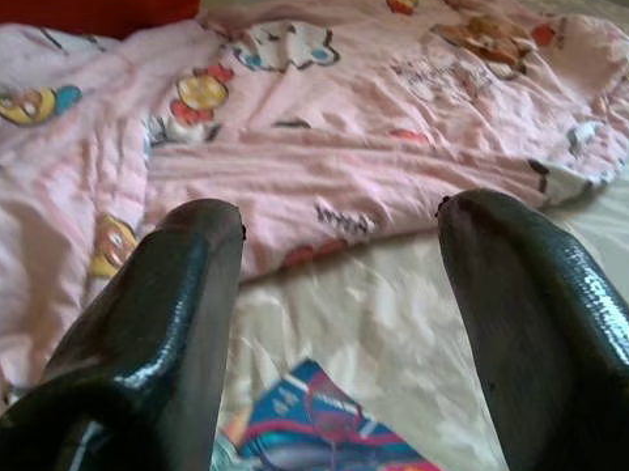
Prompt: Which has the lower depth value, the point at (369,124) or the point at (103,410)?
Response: point at (103,410)

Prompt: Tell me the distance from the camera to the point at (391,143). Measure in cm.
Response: 62.2

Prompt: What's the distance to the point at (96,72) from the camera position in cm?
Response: 65.7

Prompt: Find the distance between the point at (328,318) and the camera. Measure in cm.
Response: 47.4

